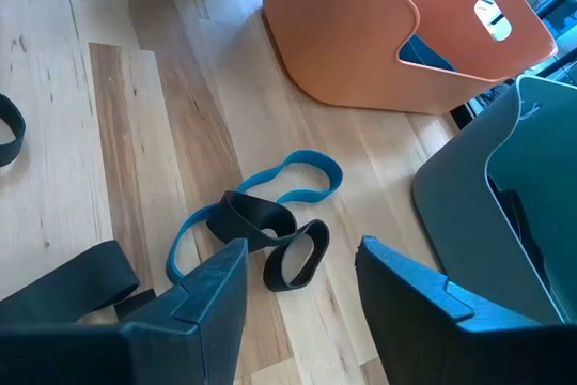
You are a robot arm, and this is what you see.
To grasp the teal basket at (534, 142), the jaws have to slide right.
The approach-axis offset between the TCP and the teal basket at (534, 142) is 25.1 centimetres.
